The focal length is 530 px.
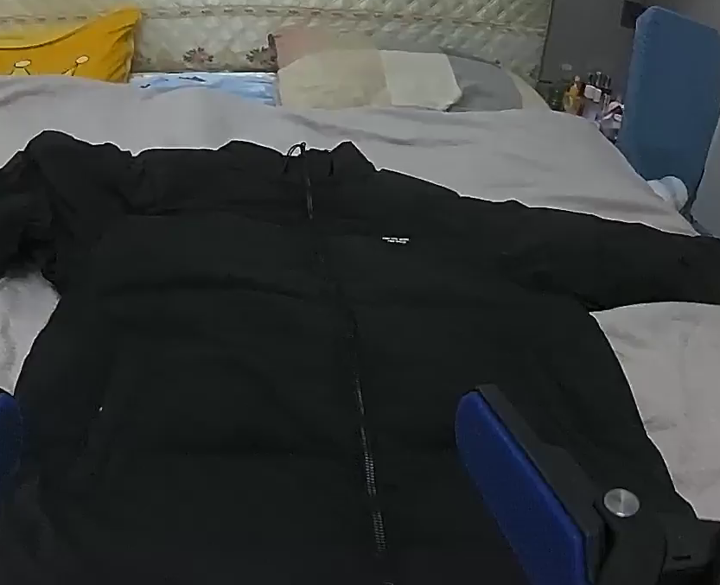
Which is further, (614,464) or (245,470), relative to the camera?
(614,464)

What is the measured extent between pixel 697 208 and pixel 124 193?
1436mm

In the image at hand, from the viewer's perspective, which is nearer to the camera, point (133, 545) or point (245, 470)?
point (133, 545)

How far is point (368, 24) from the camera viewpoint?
1.261 m

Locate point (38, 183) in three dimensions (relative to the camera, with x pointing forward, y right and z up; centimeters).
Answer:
(53.2, -37.6, 12.4)

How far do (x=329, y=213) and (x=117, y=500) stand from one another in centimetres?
45.1

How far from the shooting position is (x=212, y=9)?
1.166m

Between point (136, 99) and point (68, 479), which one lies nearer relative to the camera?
point (68, 479)

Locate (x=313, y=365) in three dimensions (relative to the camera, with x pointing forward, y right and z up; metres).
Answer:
(0.446, -0.038, -0.062)

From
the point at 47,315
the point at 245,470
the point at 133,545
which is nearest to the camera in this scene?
the point at 133,545

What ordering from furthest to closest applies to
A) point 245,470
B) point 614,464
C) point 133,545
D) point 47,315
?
1. point 47,315
2. point 614,464
3. point 245,470
4. point 133,545

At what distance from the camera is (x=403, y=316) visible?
514 mm

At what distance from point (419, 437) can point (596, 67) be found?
152.7 cm

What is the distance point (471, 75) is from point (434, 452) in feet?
3.288

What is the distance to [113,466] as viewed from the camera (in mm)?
345

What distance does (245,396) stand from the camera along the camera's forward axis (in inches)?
16.27

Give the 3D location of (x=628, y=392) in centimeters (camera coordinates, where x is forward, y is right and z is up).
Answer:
(48.4, 27.7, -10.6)

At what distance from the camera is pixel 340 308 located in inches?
19.98

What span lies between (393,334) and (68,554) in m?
0.329

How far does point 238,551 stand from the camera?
1.027 feet

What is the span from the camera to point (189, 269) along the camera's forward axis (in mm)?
493

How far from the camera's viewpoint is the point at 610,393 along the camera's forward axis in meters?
0.485

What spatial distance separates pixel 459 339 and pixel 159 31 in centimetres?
113.9
